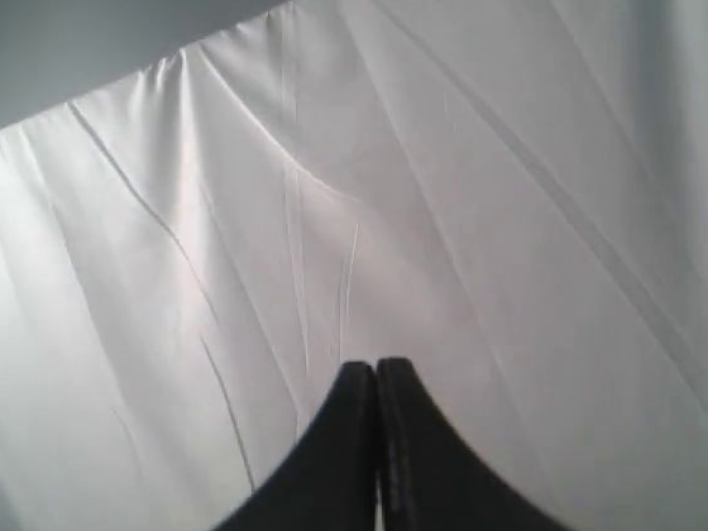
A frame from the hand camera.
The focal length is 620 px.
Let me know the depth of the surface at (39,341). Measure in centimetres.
95.6 centimetres
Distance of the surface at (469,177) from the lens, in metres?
0.780 metres
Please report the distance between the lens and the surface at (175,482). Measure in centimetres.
93.0 centimetres
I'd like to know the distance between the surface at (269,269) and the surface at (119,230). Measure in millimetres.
236 millimetres
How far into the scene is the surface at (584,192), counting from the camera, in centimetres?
74.8 centimetres
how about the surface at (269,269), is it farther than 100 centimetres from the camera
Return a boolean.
false
